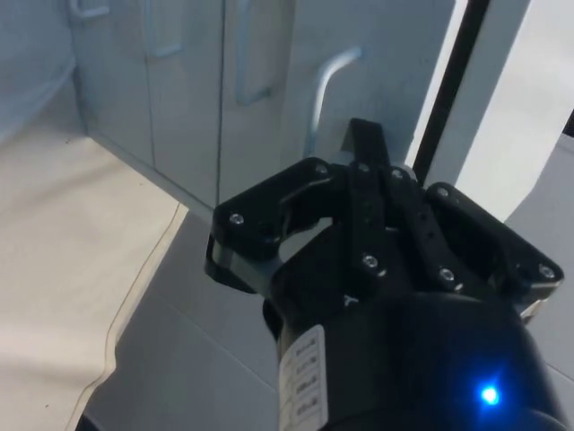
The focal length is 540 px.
Which is the more faraway one, the spot at column 257, row 391 or the spot at column 232, row 141?

The spot at column 257, row 391.

What's the distance from my viewpoint to the spot at column 82, row 316? In inches, please.

Approximately 25.6 in.

What's the camera depth reading for the spot at column 55, row 156? In inches, please.

19.8 in or so.

Relative to the camera, is the spot at column 305, row 80 farther off than the spot at column 509, row 37?

yes

